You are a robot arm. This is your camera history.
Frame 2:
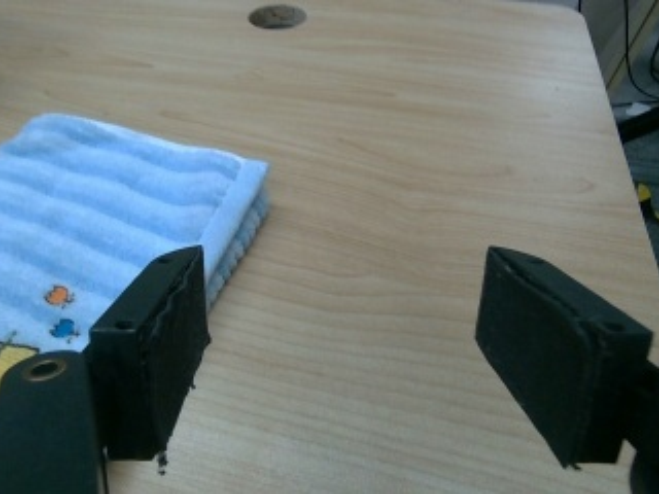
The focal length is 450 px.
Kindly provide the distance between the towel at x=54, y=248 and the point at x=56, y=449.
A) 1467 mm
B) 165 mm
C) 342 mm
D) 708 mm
B) 165 mm
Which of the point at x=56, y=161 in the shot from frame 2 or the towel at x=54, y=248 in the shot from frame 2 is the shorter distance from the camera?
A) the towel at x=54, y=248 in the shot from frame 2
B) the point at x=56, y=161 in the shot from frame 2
A) the towel at x=54, y=248 in the shot from frame 2
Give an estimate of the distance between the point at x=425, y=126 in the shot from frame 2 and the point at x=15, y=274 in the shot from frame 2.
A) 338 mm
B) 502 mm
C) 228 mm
C) 228 mm
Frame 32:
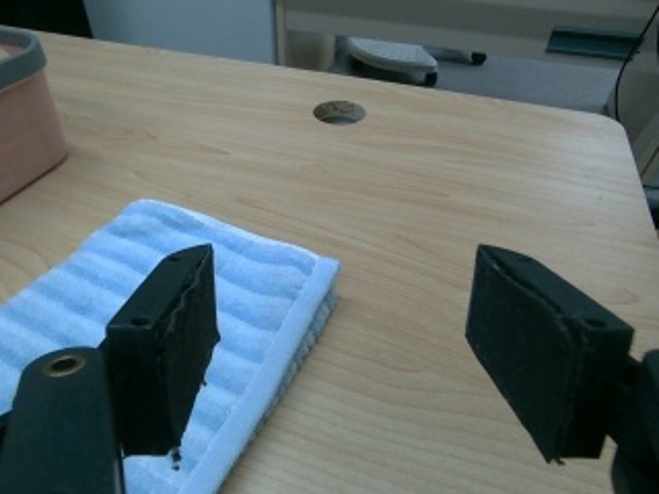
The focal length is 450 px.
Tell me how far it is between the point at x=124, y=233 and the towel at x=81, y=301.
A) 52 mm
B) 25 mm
A) 52 mm
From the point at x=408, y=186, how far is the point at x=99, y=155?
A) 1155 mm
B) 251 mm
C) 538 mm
B) 251 mm
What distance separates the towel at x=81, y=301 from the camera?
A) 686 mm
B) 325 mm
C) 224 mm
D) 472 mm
C) 224 mm
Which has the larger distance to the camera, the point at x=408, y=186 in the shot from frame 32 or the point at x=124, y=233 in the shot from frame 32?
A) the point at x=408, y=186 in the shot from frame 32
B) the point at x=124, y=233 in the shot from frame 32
A) the point at x=408, y=186 in the shot from frame 32
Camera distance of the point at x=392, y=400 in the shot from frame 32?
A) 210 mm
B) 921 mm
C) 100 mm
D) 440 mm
A) 210 mm
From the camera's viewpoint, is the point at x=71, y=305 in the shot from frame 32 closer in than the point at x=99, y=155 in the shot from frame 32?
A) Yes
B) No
A) Yes
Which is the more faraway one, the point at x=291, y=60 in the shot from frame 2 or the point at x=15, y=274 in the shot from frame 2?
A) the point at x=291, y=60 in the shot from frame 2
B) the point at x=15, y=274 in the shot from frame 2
A) the point at x=291, y=60 in the shot from frame 2
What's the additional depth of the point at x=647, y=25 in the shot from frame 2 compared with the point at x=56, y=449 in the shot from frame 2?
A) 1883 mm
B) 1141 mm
B) 1141 mm
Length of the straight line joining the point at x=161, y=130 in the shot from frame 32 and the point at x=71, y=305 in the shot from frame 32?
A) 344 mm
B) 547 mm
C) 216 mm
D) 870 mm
C) 216 mm
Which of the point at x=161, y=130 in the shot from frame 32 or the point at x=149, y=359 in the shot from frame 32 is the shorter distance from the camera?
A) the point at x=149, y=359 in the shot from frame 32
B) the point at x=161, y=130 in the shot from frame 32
A) the point at x=149, y=359 in the shot from frame 32
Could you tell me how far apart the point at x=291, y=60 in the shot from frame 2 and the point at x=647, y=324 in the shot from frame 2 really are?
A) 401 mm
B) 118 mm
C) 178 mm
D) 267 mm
D) 267 mm
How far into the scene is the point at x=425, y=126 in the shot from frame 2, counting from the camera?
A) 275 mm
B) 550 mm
A) 275 mm
